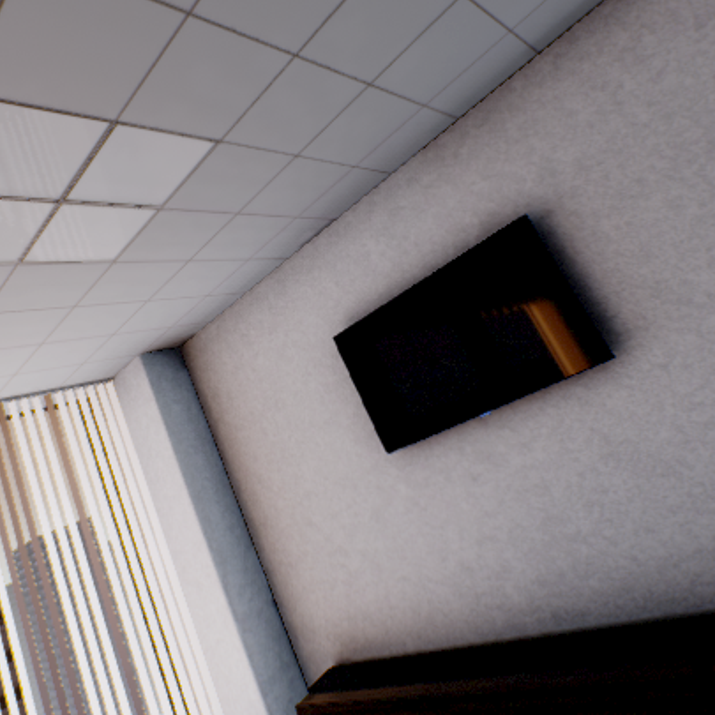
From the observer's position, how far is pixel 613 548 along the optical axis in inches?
121

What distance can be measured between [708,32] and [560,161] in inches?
29.8

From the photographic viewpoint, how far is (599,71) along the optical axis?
2.70m

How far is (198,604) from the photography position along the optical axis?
14.6ft

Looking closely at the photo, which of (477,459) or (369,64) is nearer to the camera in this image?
(369,64)

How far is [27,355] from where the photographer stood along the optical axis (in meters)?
3.47

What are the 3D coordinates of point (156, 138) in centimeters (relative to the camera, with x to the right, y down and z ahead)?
(-79, -86, 205)

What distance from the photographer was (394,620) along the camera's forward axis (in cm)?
392

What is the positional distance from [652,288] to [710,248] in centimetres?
28

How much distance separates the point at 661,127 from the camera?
8.57ft

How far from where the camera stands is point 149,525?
473 centimetres

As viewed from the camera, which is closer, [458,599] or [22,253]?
[22,253]

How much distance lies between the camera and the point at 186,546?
4462 mm

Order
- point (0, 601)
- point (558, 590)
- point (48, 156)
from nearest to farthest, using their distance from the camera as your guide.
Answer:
point (48, 156) < point (558, 590) < point (0, 601)

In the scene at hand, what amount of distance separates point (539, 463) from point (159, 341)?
9.49ft

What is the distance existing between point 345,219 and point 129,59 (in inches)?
83.3

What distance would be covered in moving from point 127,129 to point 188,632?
4.02 metres

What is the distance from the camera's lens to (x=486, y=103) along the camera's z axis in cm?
301

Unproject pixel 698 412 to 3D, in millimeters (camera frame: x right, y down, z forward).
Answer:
(1488, 216, 2756)

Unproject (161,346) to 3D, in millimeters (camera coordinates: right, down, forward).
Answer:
(-1644, -101, 4562)

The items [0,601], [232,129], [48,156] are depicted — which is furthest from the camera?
[0,601]

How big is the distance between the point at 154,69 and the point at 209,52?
195 millimetres

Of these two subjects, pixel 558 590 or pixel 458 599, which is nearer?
pixel 558 590
